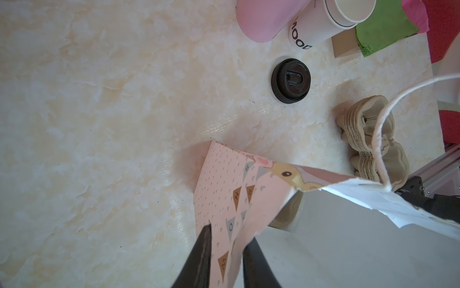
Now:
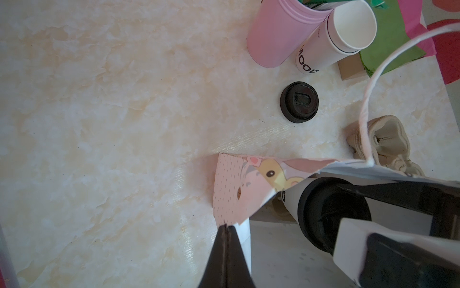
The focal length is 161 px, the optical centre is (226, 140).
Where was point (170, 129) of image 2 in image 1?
[153, 112]
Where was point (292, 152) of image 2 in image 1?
[282, 134]
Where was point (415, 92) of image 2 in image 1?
[403, 71]
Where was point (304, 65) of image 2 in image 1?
[297, 40]
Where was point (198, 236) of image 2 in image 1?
[188, 220]
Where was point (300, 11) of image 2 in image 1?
out of view
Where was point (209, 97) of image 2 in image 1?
[195, 75]
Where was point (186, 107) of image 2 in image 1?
[170, 86]
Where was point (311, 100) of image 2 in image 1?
[303, 79]
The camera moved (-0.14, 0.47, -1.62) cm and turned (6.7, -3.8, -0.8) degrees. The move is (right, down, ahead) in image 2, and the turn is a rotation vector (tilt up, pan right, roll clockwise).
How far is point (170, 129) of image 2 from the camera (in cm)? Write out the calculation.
In image 1: (153, 112)
Lens distortion: small
Without the rotation = (153, 112) rotated by (-6.7, 3.8, 0.8) degrees = (167, 131)
Shift in x = 167 - 170 = -3 px, too small to triangulate
Estimated depth ~ 33.5 cm
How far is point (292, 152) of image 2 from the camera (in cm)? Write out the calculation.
In image 1: (282, 134)
Lens distortion: small
Without the rotation = (282, 134) rotated by (-6.7, 3.8, 0.8) degrees = (294, 154)
Shift in x = 294 - 292 = 2 px, too small to triangulate
Estimated depth ~ 38.1 cm
